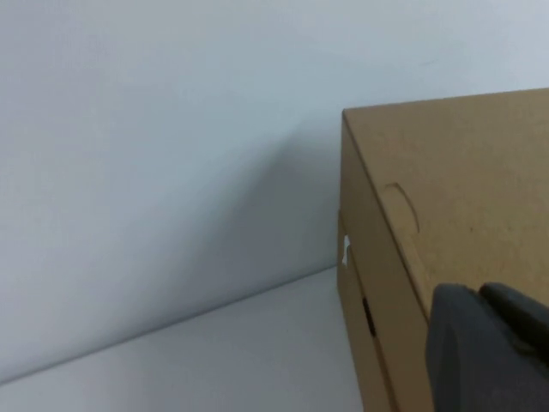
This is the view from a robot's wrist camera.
<question>How far apart, point to point, are the point at column 239, row 185 and the point at column 228, row 240, in cm? Tell me briefly.</question>
<answer>Somewhere around 4.9 cm.</answer>
<question>Need depth of the point at column 239, row 185 from the camera. Give it in cm. Answer in a sentence.</question>
<answer>The camera is 36.3 cm from the point at column 239, row 185.</answer>
<question>How far away from the viewer does the point at column 141, row 65 sit, in cm? Tell me briefly.</question>
<answer>About 28.7 cm from the camera.</answer>
<question>How far is the point at column 232, row 323 from me, looking through this camera, in cm? Tell me briefly.</question>
<answer>Around 42.3 cm.</answer>
<question>Say which is nearer to the lens: the point at column 92, row 186 or the point at column 228, row 240. Tell me briefly.</question>
<answer>The point at column 92, row 186.</answer>
<question>What's the spatial distance between the point at column 138, row 169 and the point at column 232, row 323, in cm? Answer in a sentence.</question>
<answer>That's roughly 16.0 cm.</answer>
